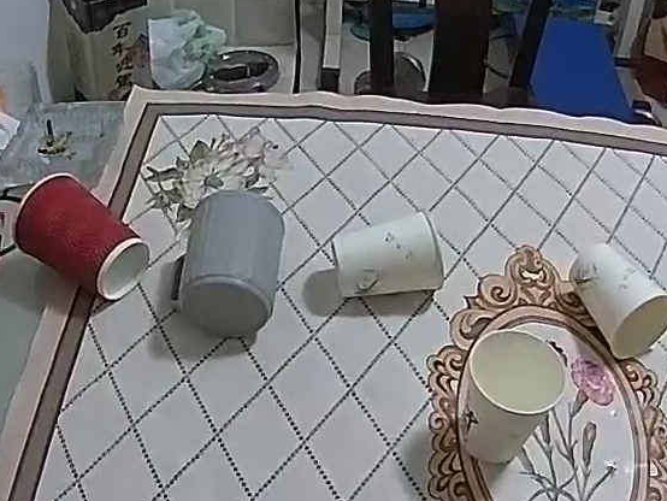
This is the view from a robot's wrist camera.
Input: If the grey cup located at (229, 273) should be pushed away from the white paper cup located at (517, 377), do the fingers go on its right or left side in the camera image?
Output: right
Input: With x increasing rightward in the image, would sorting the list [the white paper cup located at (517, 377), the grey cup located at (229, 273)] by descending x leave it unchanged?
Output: yes
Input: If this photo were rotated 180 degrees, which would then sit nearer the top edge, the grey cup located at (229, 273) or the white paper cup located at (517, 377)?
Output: the white paper cup
